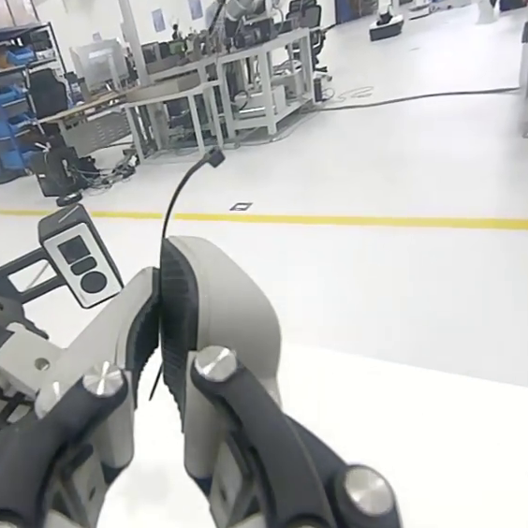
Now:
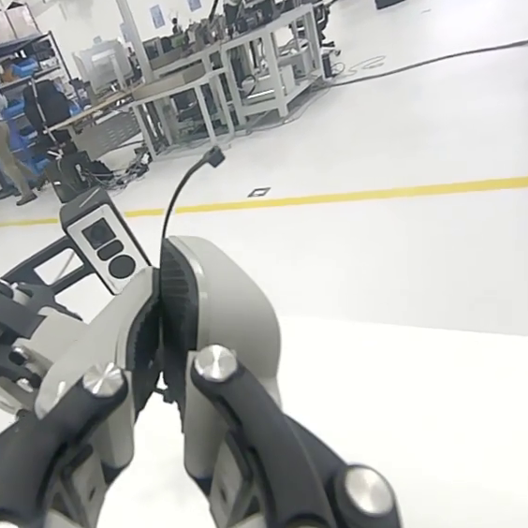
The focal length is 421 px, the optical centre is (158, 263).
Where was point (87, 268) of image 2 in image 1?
[60, 280]
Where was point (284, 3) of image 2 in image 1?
[282, 24]
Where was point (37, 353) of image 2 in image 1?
[2, 367]
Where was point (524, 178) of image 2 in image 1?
[488, 220]
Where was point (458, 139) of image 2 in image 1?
[432, 176]
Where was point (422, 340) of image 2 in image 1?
[373, 371]
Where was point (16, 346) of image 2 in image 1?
out of view
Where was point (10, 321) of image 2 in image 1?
out of view
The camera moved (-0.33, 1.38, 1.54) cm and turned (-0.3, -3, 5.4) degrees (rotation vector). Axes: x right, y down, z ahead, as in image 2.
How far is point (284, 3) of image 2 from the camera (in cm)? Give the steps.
Match in image 1: (282, 24)
Lens distortion: small
With the camera's turn undone = (282, 24) rotated by (0.3, 3, -5.4) degrees = (283, 5)
Parallax in y = 5 − 3 = 2 px, too small to triangulate
Depth by eye ≈ 372.1 cm
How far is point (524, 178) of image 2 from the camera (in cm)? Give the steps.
Match in image 1: (488, 220)
Lens distortion: small
With the camera's turn undone = (488, 220) rotated by (0.3, 3, -5.4) degrees = (519, 183)
Parallax in x = 519 − 524 = -5 px, too small to triangulate
Depth by eye ≈ 179.2 cm
